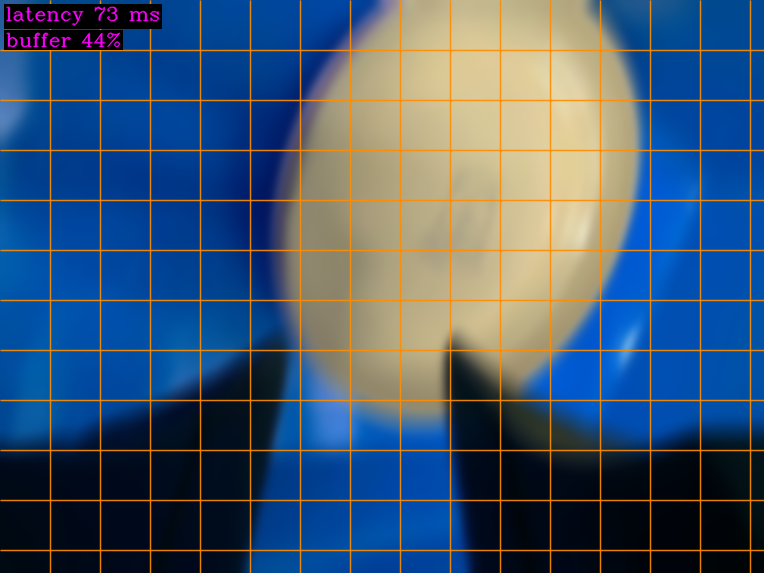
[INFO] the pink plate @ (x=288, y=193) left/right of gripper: left
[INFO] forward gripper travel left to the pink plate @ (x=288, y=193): 4.5 centimeters
